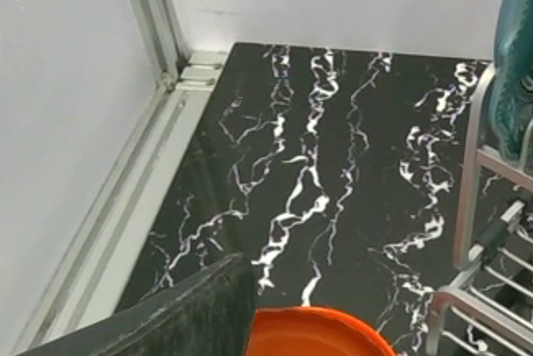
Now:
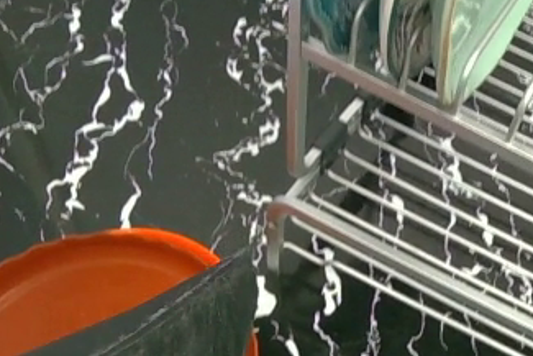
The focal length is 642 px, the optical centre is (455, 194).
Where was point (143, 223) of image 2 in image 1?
[320, 304]
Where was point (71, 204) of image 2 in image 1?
[263, 282]
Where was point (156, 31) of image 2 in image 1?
[343, 136]
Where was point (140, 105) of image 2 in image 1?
[325, 199]
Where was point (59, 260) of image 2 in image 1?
[253, 329]
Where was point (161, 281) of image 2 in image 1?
out of view
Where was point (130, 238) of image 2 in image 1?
[310, 314]
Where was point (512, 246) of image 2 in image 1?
out of view
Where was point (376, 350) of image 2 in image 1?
out of view
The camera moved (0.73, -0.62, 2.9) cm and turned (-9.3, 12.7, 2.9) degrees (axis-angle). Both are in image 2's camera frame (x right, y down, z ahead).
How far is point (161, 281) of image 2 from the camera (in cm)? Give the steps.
In image 1: out of view, so can't triangulate
Depth by eye: about 40.5 cm
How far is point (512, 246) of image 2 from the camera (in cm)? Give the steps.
In image 1: out of view, so can't triangulate
Depth by eye: about 51.3 cm
